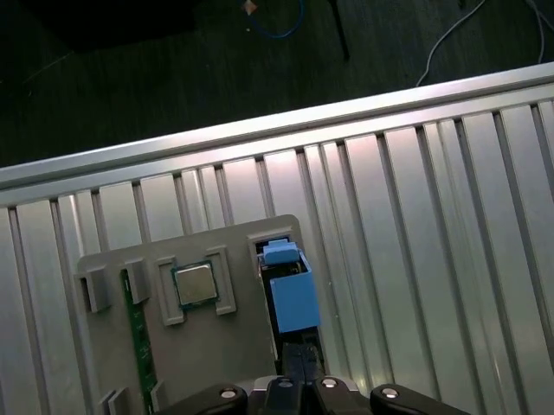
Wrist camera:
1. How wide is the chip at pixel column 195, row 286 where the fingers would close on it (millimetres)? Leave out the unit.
32
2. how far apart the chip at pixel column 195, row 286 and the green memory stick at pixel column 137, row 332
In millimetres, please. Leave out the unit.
61
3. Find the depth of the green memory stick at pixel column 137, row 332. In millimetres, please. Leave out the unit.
289
